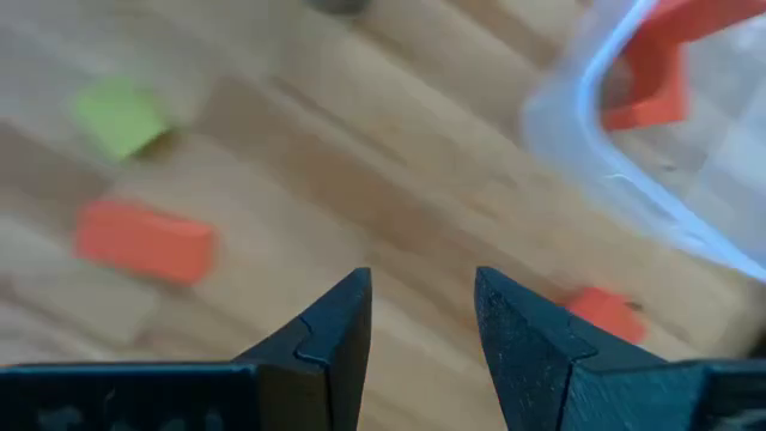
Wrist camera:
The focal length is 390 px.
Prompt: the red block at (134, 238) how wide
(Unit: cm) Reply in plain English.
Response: Around 3.3 cm, I'd say.

